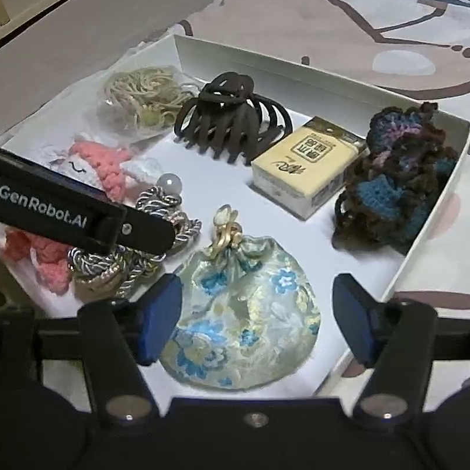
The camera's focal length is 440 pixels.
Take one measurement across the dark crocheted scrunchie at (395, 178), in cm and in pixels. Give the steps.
Physical span ≈ 10.3 cm
Opposite edges: (368, 249), (429, 103)
Span in the image = √((429 - 368)² + (249 - 103)²) = 158 px
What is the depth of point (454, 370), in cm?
19.0
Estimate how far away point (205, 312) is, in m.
0.23
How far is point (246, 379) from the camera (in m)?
0.21
